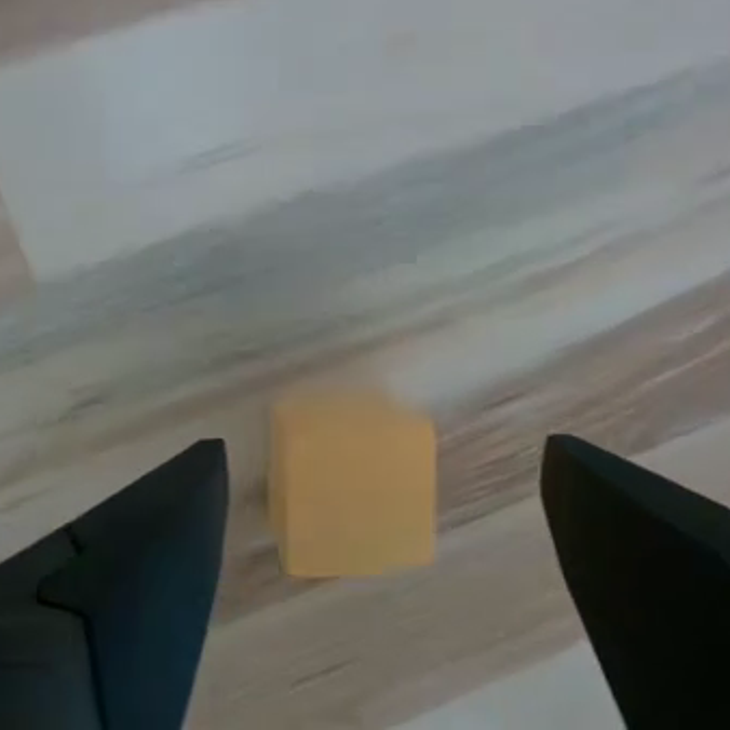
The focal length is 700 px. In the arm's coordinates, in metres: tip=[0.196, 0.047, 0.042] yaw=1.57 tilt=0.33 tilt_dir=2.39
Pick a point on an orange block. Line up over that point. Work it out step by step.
Orange block: pixel (353, 489)
Spot straight below the gripper: (340, 432)
Gap right in the picture ≈ 0.002 m
Gap up in the picture ≈ -0.012 m
Picture right, in the arm's axes = (cos(yaw), sin(yaw)) = (cos(1.57), sin(1.57)) = (0.001, 1.000)
Picture up, in the arm's axes = (-sin(yaw), cos(yaw)) = (-1.000, 0.001)
Move = gap right × picture right + gap up × picture up = 0.002 × (0.001, 1.000) + (-0.012) × (-1.000, 0.001) = (0.012, 0.002) m
Target = tip + move = (0.196, 0.047) + (0.012, 0.002) = (0.208, 0.049) m
Length of the move = √(0.012² + 0.002²) = 0.012 m
Lined up before the move (within 0.02 m)? 0.012 < 0.02, so yes
